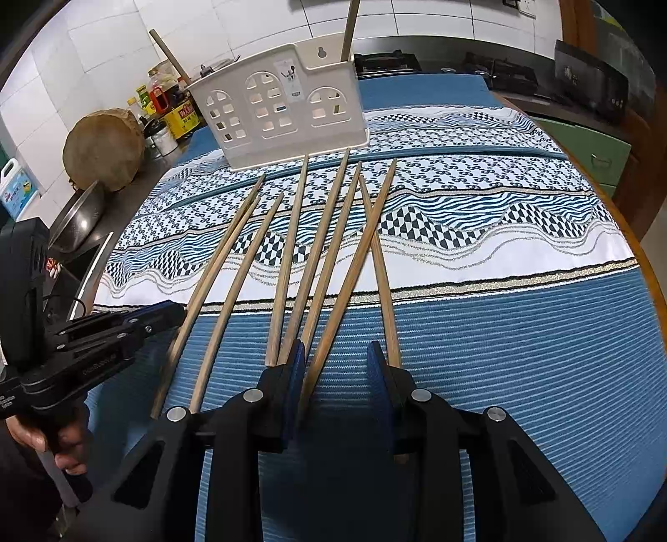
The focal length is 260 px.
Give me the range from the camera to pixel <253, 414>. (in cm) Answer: approx. 7.1 centimeters
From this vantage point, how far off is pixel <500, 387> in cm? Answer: approx. 11.7 centimeters
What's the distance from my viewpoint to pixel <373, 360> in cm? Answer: approx. 11.3 centimeters
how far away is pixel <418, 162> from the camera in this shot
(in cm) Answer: approx. 23.6 centimeters
